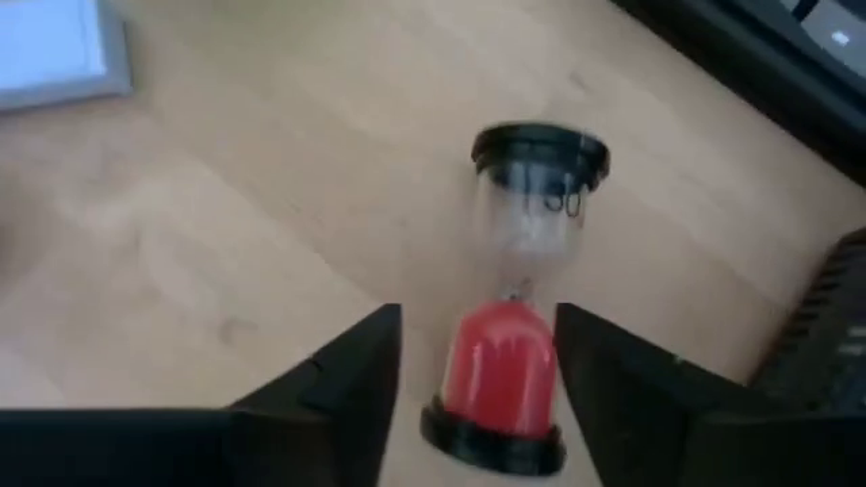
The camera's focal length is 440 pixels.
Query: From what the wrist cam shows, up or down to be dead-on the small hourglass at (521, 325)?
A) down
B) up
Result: A)
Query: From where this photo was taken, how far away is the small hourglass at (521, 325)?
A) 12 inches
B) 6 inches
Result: B)
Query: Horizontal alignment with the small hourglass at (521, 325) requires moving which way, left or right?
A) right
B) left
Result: A)
